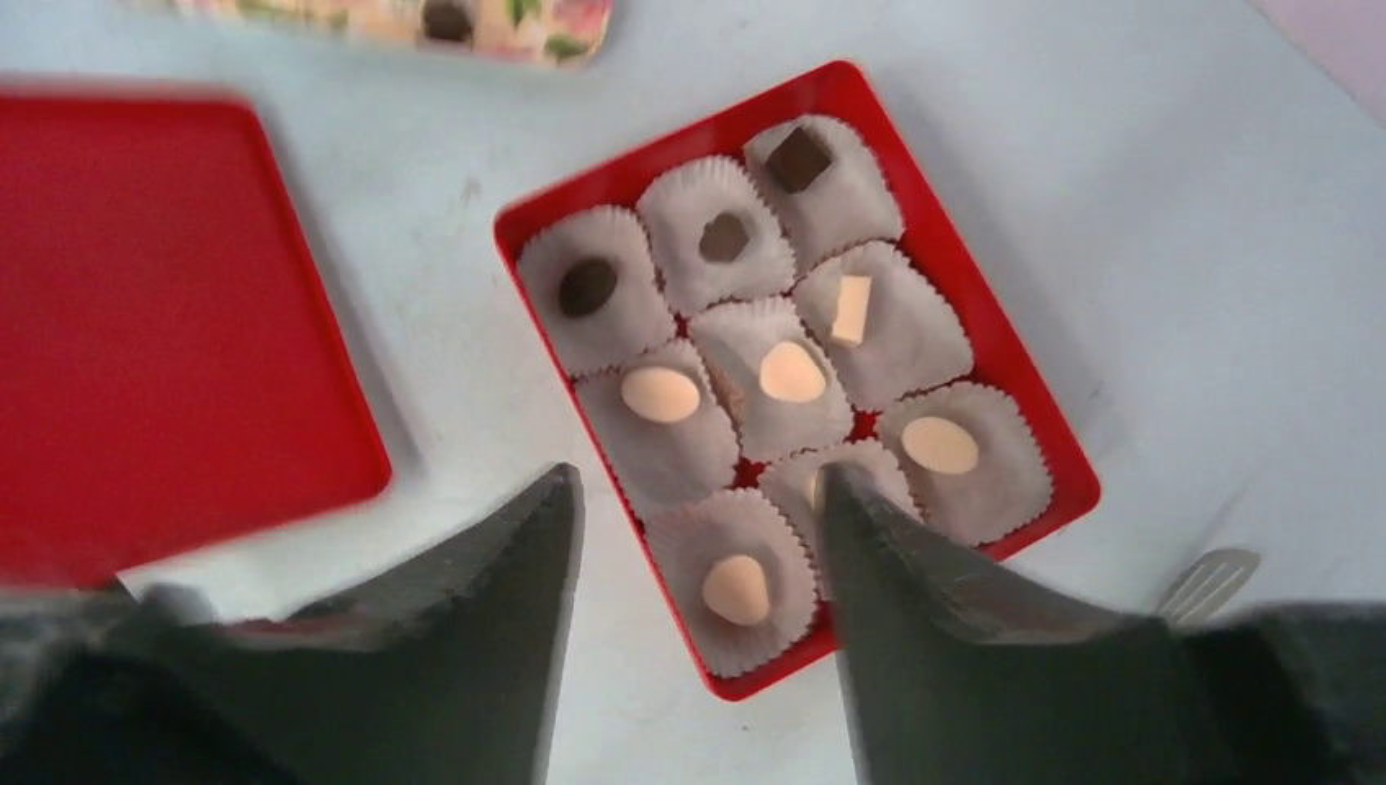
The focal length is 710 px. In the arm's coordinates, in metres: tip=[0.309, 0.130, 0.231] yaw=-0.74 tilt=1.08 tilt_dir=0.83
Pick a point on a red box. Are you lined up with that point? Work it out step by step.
Red box: at (829, 90)
Spot straight below the gripper: (703, 511)
Offset right in the picture ≈ 0.069 m
Offset up in the picture ≈ 0.218 m
Picture right, in the arm's axes = (cos(yaw), sin(yaw)) = (cos(-0.74), sin(-0.74)) = (0.738, -0.674)
Picture up, in the arm's axes = (-sin(yaw), cos(yaw)) = (0.674, 0.738)
Move = offset right × picture right + offset up × picture up = 0.069 × (0.738, -0.674) + 0.218 × (0.674, 0.738) = (0.198, 0.114) m
New position = tip + move = (0.309, 0.130) + (0.198, 0.114) = (0.507, 0.244) m
Length of the move = √(0.198² + 0.114²) = 0.228 m
Lined up (within 0.02 m)? 0.228 ≥ 0.02, so no
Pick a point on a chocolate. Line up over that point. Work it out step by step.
Chocolate: at (801, 159)
Spot straight below the gripper: (703, 511)
Offset right in the picture ≈ 0.055 m
Offset up in the picture ≈ 0.186 m
Picture right, in the arm's axes = (cos(yaw), sin(yaw)) = (cos(-0.74), sin(-0.74)) = (0.738, -0.674)
Picture up, in the arm's axes = (-sin(yaw), cos(yaw)) = (0.674, 0.738)
Move = offset right × picture right + offset up × picture up = 0.055 × (0.738, -0.674) + 0.186 × (0.674, 0.738) = (0.166, 0.100) m
New position = tip + move = (0.309, 0.130) + (0.166, 0.100) = (0.475, 0.230) m
Length of the move = √(0.166² + 0.100²) = 0.194 m
Lined up before the move (within 0.02 m)? 0.194 ≥ 0.02, so no
